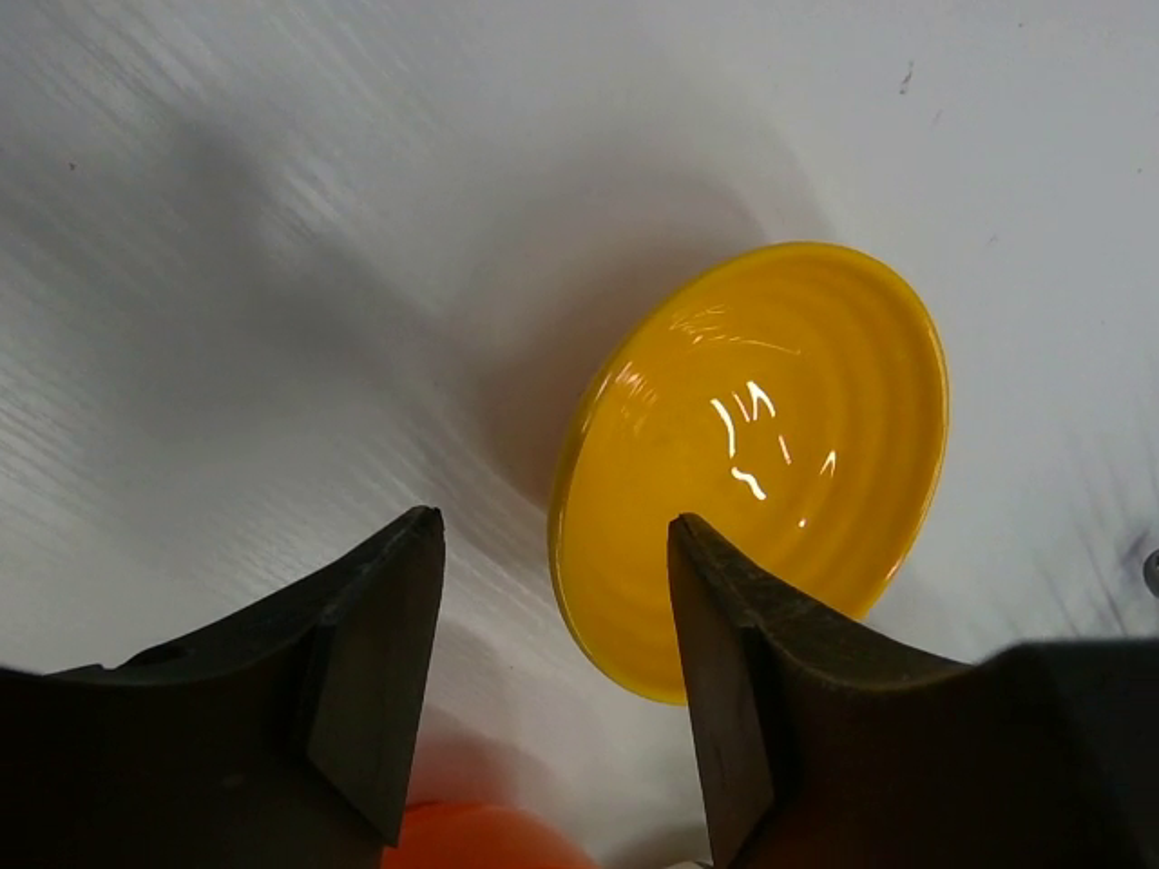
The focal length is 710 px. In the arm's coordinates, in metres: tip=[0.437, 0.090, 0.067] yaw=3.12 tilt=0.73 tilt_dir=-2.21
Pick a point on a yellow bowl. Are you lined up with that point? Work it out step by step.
Yellow bowl: pixel (774, 406)
Going straight down, the gripper lands at: (543, 510)
Offset right in the picture ≈ 0.087 m
Offset up in the picture ≈ 0.006 m
Picture right, in the arm's axes = (cos(yaw), sin(yaw)) = (cos(3.12), sin(3.12)) = (-1.000, 0.022)
Picture up, in the arm's axes = (-sin(yaw), cos(yaw)) = (-0.022, -1.000)
Move = offset right · picture right + offset up · picture up = 0.087 · (-1.000, 0.022) + 0.006 · (-0.022, -1.000) = (-0.087, -0.004) m
New position = tip + move = (0.437, 0.090) + (-0.087, -0.004) = (0.350, 0.086) m
Length of the move = √((-0.087)² + (-0.004)²) = 0.087 m
Lined up (within 0.02 m)? 0.087 ≥ 0.02, so no
